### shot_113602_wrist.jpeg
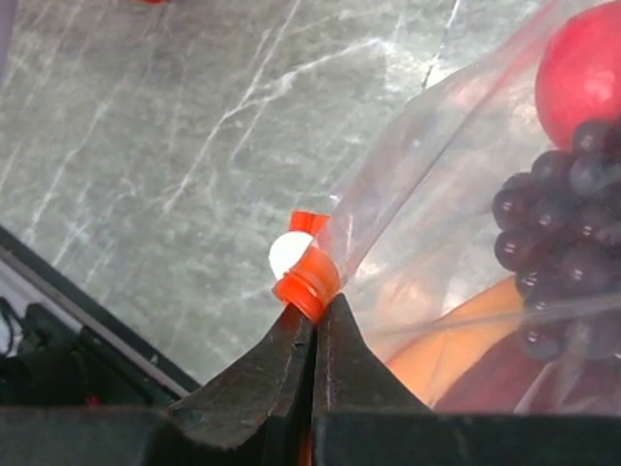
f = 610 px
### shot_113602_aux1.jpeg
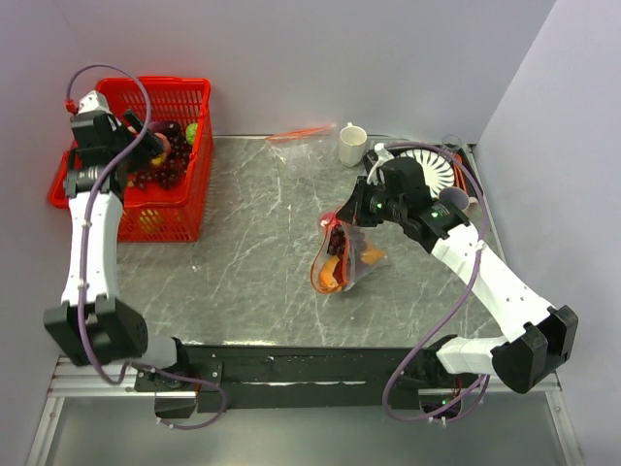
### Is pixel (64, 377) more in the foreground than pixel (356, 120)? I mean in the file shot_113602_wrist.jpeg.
Nope

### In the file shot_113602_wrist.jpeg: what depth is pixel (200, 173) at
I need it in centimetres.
About 51.5 centimeters

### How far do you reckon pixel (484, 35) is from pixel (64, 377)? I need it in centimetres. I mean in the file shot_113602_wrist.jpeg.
About 46.6 centimeters

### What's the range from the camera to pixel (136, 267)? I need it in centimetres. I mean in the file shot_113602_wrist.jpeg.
About 56.4 centimeters

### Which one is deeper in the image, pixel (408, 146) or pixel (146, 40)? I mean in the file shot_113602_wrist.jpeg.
Pixel (146, 40)

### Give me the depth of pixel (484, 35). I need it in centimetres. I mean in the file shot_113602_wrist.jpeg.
About 37.2 centimeters

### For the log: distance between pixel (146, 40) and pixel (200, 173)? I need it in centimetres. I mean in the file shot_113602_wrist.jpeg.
About 14.1 centimeters

